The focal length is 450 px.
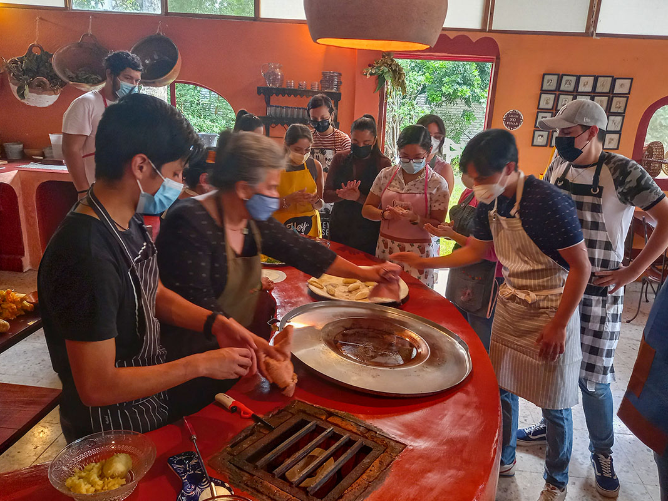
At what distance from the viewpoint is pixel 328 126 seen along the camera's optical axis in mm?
3954

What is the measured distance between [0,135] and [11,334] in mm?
4777

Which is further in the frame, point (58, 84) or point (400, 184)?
point (58, 84)

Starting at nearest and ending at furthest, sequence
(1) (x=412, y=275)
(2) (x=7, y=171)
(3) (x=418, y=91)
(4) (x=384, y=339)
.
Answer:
(4) (x=384, y=339) → (1) (x=412, y=275) → (2) (x=7, y=171) → (3) (x=418, y=91)

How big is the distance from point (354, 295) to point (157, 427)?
3.25ft

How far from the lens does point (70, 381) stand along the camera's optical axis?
1.27 meters

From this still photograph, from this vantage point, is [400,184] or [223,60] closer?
[400,184]

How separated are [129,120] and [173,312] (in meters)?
0.64

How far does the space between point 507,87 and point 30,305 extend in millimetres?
5480

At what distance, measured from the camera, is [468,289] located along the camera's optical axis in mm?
2612

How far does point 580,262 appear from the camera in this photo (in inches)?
68.6

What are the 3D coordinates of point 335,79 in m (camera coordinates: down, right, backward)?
(-2.13, 0.02, -5.63)

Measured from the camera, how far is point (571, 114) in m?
2.25

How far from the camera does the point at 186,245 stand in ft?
5.01

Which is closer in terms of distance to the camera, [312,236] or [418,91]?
[312,236]

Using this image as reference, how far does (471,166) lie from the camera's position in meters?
1.89

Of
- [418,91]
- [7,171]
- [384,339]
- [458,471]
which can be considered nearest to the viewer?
[458,471]

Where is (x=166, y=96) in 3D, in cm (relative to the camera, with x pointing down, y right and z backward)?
(-221, -241, -654)

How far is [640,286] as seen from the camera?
19.2ft

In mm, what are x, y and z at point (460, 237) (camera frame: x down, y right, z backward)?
(-76, 747, -2629)

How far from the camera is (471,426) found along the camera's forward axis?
1.24m

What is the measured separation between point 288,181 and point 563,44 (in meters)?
4.34

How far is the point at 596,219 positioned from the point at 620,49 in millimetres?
4561
